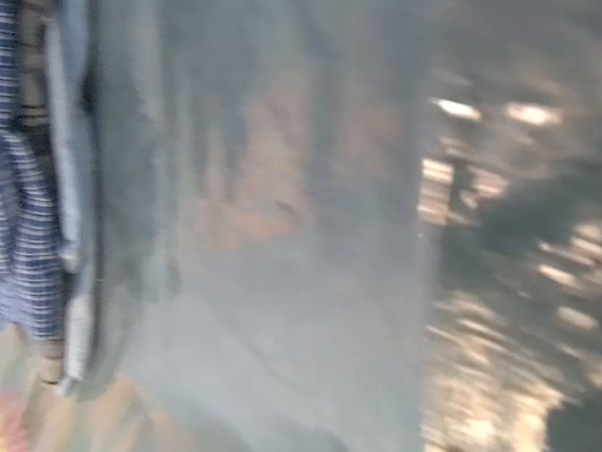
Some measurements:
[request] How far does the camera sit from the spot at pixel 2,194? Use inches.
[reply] 11.6
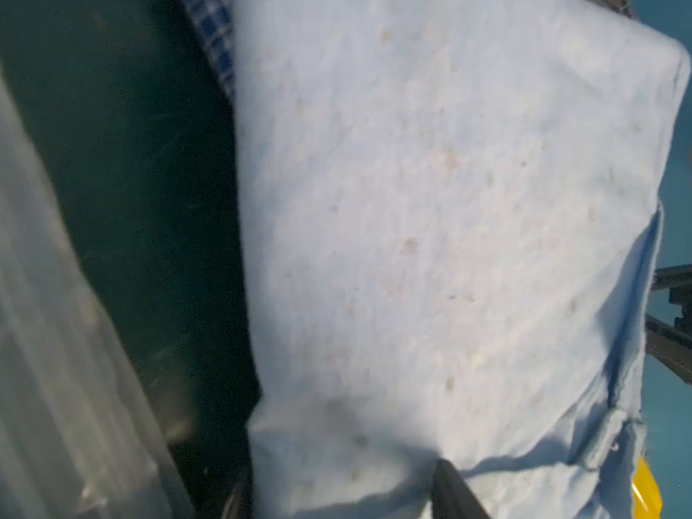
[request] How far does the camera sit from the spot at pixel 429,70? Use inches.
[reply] 2.6
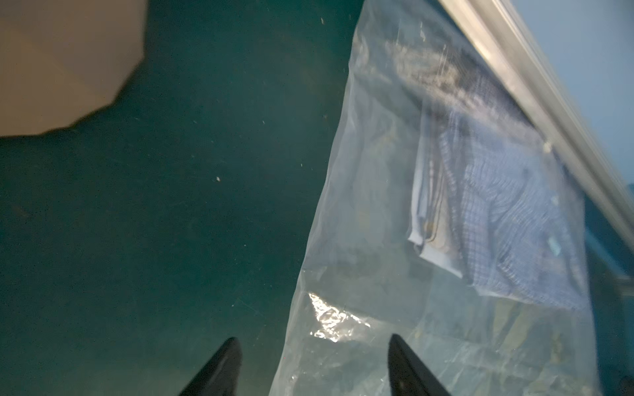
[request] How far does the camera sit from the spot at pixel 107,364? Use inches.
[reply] 4.4
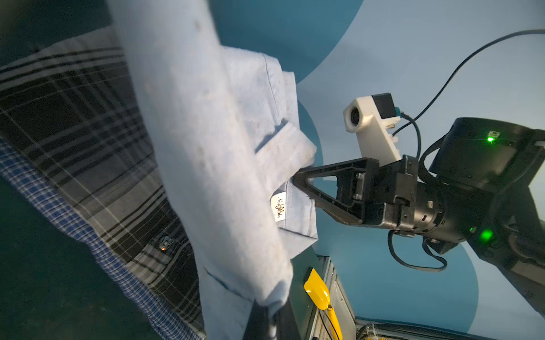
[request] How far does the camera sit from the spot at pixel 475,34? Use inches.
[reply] 11.1
